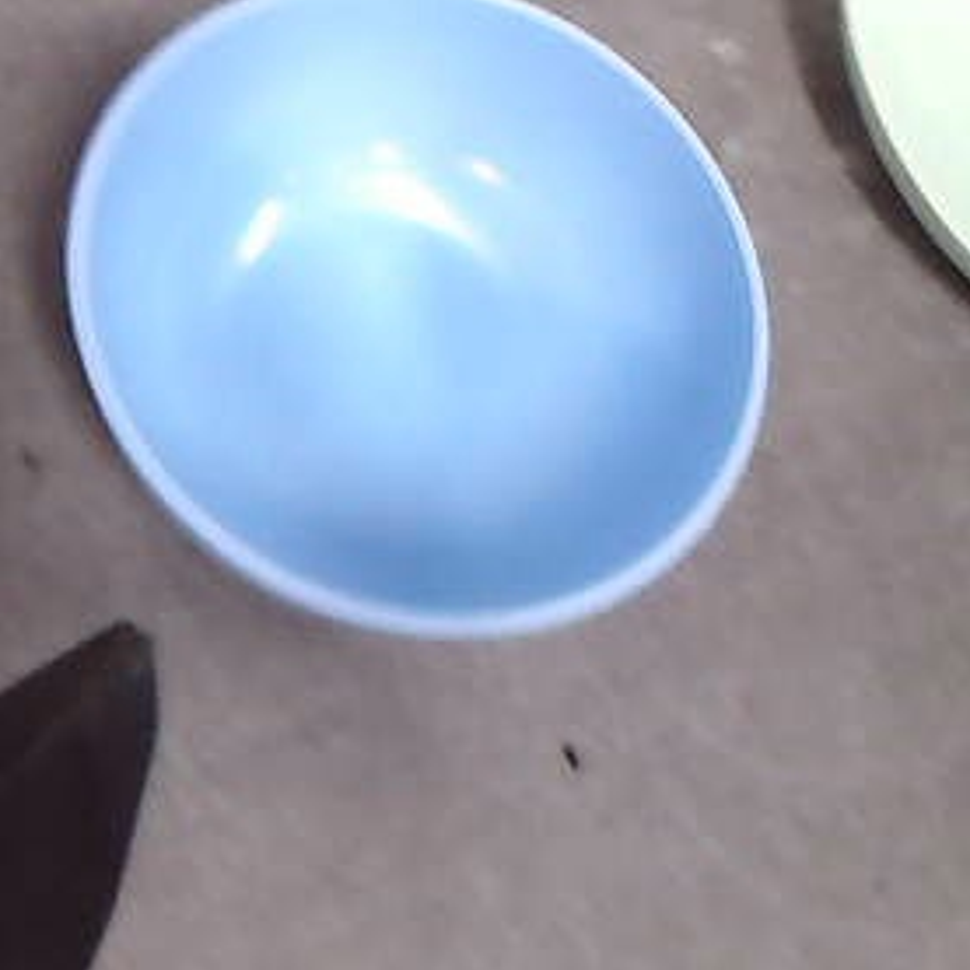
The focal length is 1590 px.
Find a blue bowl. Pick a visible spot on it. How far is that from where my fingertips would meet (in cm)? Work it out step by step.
Where the fingertips would meet: at (679, 660), depth ≈ 12.3 cm
Blue bowl: at (418, 292), depth ≈ 35.3 cm
Ahead = object depth − fingertip depth = 35.3 − 12.3 = 23.0 cm
Right of the fingertips ≈ -5.6 cm
Down from the fingertips ≈ -2.7 cm
Straight-line distance = √(ahead² + right² + down²) = √(23.0² + (-5.6)² + (-2.7)²) = 23.8 cm
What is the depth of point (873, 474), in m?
0.393
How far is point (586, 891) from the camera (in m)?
0.324
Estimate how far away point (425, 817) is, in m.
0.318
